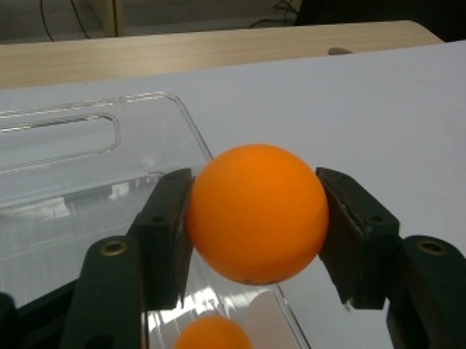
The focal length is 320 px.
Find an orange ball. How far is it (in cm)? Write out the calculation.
Position in the image: (213, 333)
Endpoints: (182, 332), (243, 332)
Span in the image = 243 − 182 = 61 px
Actual span ≈ 3.1 cm
Depth = focal length × actual span ÷ span in the image = 320 × 3.1 ÷ 61 = 16.3 cm
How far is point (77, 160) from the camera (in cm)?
24.0
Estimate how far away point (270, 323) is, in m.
0.196
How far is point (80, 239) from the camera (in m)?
0.205
